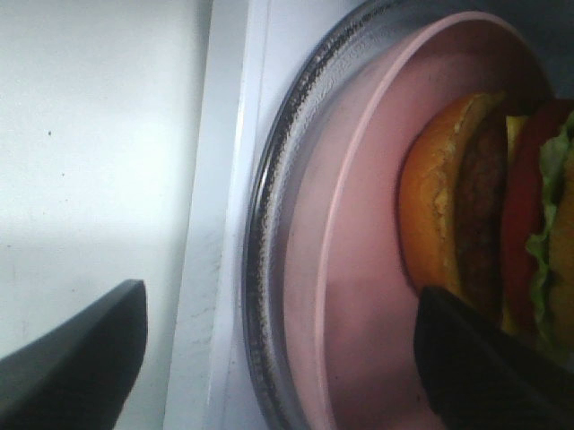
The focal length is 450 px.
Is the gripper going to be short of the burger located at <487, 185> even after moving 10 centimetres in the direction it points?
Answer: no
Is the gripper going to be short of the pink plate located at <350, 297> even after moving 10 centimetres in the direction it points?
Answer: no
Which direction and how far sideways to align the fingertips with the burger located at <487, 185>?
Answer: 7.9 centimetres right
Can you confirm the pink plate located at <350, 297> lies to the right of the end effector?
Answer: yes
